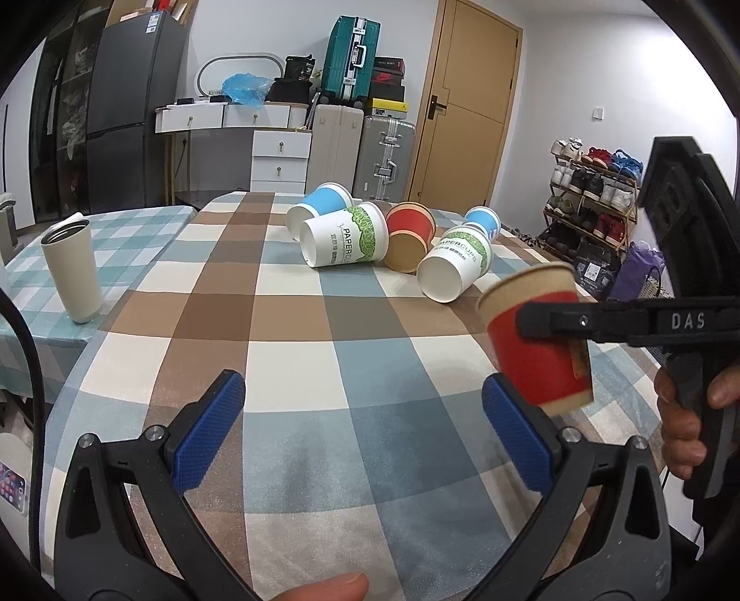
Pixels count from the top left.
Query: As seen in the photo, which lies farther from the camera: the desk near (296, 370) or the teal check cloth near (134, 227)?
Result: The teal check cloth
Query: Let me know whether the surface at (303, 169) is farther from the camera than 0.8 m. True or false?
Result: True
